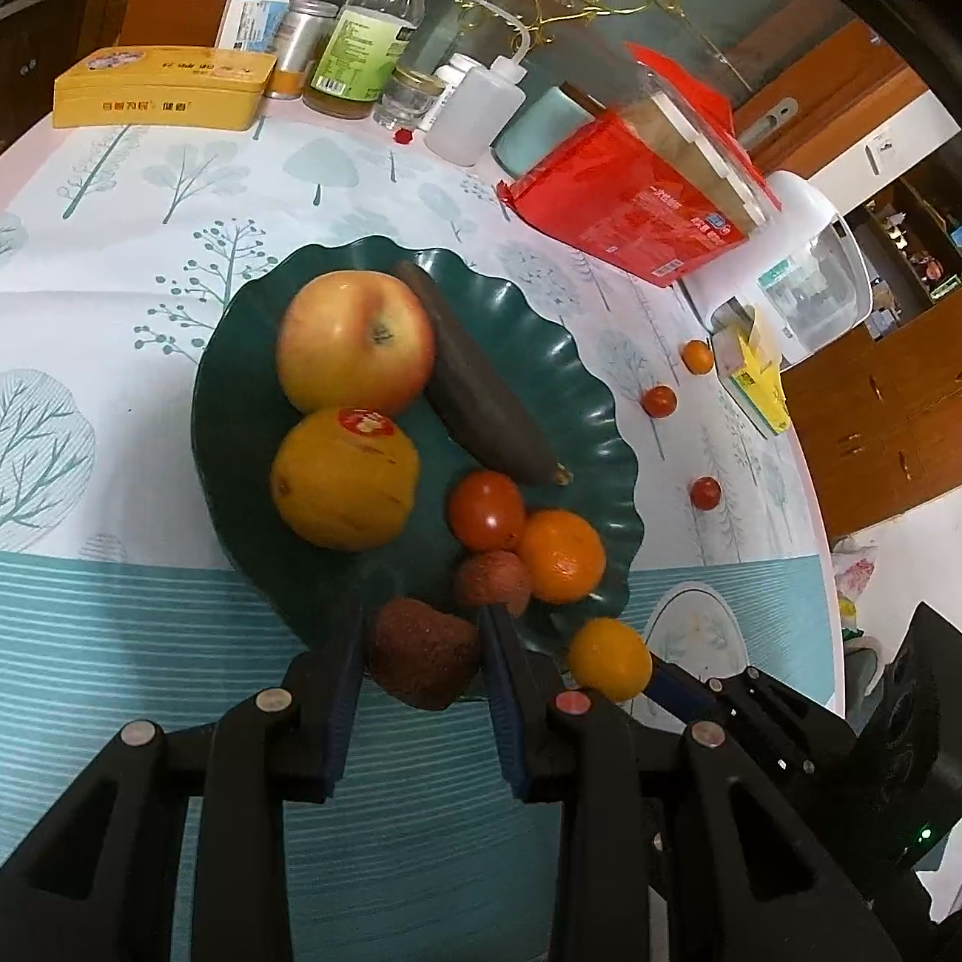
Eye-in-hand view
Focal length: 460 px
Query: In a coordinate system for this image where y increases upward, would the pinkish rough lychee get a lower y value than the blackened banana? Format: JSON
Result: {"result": "yes"}
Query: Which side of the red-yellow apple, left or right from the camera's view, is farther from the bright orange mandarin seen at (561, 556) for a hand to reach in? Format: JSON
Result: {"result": "left"}
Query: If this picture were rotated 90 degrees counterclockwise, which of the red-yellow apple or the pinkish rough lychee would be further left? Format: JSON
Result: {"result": "the red-yellow apple"}
